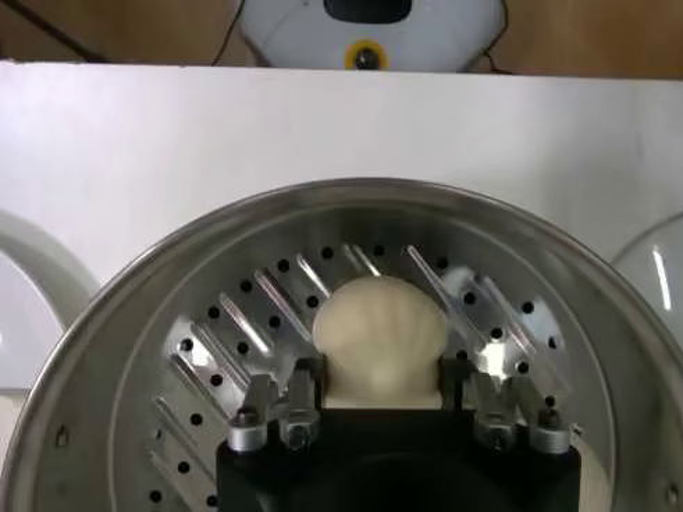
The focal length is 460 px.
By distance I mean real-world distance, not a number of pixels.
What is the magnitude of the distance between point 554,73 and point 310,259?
116.7 centimetres

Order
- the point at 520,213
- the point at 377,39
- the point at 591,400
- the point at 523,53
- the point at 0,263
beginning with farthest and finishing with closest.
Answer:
the point at 523,53 > the point at 377,39 > the point at 0,263 > the point at 591,400 > the point at 520,213

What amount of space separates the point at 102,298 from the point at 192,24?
117.7 cm

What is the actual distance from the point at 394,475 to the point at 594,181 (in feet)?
1.207

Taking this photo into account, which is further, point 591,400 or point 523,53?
point 523,53

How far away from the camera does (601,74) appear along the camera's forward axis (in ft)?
3.776

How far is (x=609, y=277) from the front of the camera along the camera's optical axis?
0.572 feet

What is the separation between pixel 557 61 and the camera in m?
1.150

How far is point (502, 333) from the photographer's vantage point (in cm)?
25.1

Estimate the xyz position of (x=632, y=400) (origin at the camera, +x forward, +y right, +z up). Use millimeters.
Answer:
(218, 145, -72)

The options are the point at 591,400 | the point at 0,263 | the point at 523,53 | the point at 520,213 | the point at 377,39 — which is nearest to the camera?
the point at 520,213

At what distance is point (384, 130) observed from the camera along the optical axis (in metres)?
0.397

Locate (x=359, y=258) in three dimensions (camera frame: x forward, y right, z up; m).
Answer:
(0.248, 0.010, -0.001)

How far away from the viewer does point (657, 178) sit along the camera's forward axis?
39.8cm

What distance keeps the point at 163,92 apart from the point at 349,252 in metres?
0.252

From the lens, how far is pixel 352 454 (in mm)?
141

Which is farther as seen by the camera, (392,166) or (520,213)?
(392,166)

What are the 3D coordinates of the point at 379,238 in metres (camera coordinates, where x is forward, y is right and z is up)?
(0.248, 0.021, 0.009)

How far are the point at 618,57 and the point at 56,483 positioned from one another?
4.639 feet

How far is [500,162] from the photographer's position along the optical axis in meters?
0.399

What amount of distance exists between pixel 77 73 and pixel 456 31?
28.33 inches

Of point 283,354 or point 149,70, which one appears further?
point 149,70

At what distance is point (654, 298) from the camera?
0.394m
